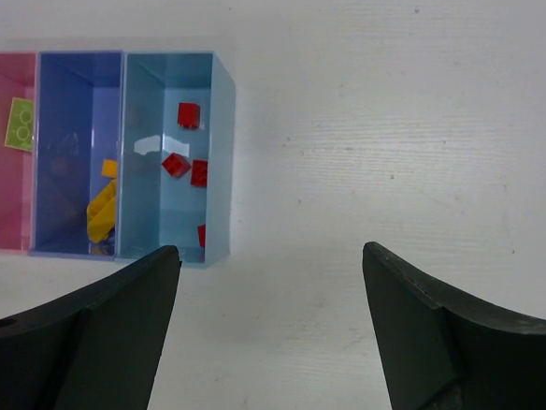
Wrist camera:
Compute the distance along the gripper's forward axis from the finger tips to the pink bin at (x=7, y=72).
Roughly 229 millimetres
Tool tip moves 300 millimetres along its heading. Still short of the medium blue bin at (x=162, y=211) afterwards?
No
For the pink bin at (x=7, y=72), what's the left/right correction for the gripper?
Left by 248 millimetres
My fingers vs the medium blue bin at (x=162, y=211): how far apart, left to right?
Left by 111 millimetres
